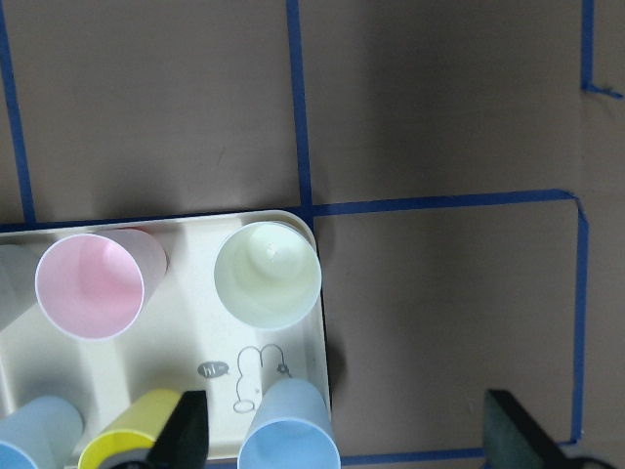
Prompt: gripper-frame offset to the yellow cup at pixel column 135, row 430 in inches? Format: JSON Positive means right and up and forward.
Response: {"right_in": -6, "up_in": -4, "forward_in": 6}

Prompt: How far left or right should I steer the arm to line up with the pink cup at pixel column 96, row 278 in inches? Format: JSON Count right as positive.
Response: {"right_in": -8}

Prompt: Distance the end effector must still advance to draw even with the pink cup at pixel column 96, row 278 in inches? Format: JSON
Response: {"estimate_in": 8}

